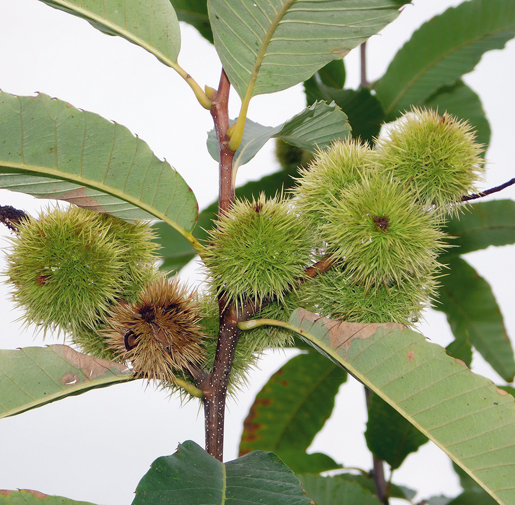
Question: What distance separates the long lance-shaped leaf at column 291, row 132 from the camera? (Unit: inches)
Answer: Around 19.5 in

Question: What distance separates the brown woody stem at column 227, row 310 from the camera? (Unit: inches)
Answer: Around 16.8 in

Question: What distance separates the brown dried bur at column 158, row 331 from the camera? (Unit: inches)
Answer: Around 16.6 in

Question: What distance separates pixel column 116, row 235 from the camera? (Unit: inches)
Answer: Around 17.6 in

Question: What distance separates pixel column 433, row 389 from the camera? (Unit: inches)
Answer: Around 15.6 in

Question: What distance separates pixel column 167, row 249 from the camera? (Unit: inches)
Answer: Around 28.2 in

